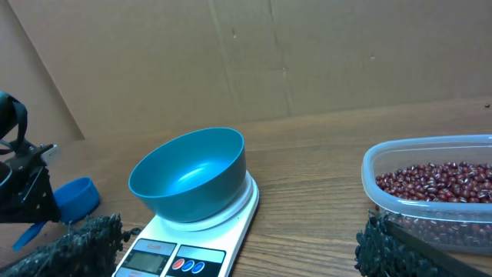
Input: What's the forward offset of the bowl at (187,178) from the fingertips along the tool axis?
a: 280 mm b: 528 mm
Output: a
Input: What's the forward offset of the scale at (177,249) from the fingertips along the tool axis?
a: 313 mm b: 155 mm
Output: b
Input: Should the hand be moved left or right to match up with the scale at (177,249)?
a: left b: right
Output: a
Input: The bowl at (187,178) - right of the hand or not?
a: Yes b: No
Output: b
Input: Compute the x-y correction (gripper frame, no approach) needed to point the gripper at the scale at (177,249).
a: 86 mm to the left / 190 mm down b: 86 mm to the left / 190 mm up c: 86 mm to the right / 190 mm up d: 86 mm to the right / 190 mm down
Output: a
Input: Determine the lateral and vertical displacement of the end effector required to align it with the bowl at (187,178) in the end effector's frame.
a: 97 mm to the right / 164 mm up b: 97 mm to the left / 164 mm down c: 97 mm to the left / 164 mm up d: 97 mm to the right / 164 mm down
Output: b
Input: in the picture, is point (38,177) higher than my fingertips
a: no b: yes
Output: b
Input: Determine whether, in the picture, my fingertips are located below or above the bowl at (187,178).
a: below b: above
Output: a
